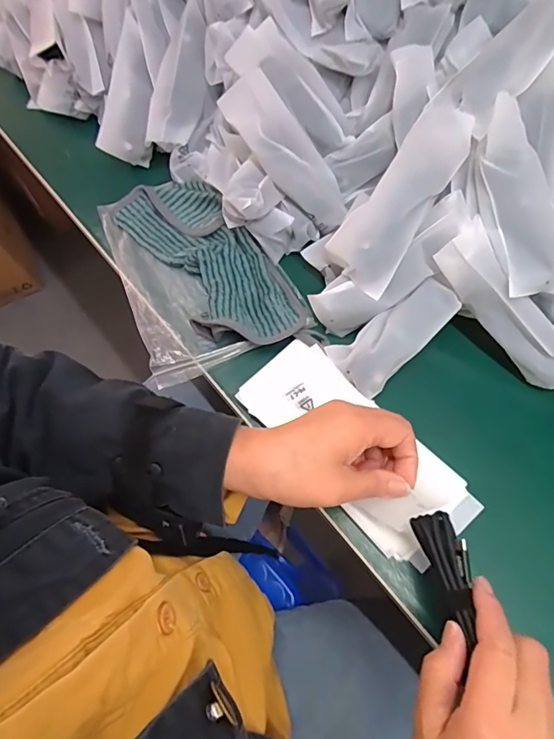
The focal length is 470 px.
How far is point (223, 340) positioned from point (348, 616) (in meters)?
0.313

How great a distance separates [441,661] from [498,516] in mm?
149

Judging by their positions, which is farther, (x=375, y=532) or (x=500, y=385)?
(x=500, y=385)

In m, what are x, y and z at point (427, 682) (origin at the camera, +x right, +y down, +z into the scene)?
(0.084, 0.176, 0.266)

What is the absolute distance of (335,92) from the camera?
1.443 ft

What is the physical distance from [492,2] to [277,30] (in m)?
0.180

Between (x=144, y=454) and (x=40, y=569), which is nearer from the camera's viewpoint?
(x=40, y=569)

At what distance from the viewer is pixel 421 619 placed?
0.327 m

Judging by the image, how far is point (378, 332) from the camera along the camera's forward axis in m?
0.380

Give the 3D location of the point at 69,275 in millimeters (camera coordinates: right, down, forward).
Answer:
(-655, -296, 1491)

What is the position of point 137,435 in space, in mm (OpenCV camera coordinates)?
(-92, 43, 311)

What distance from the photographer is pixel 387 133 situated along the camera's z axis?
408mm

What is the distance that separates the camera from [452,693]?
0.846ft

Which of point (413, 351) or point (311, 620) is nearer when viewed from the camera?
point (413, 351)

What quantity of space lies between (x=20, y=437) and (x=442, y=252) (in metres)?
0.315

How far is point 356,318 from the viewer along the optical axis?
396 mm

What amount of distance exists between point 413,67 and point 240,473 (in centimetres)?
35.0

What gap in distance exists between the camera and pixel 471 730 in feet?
0.771

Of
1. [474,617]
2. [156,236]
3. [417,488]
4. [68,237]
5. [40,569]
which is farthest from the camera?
[68,237]

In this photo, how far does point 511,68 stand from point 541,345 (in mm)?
212

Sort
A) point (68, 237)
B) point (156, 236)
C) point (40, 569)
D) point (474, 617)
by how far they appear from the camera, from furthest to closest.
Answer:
point (68, 237) > point (156, 236) > point (474, 617) > point (40, 569)

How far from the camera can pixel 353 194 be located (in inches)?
17.14

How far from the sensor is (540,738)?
23.3cm
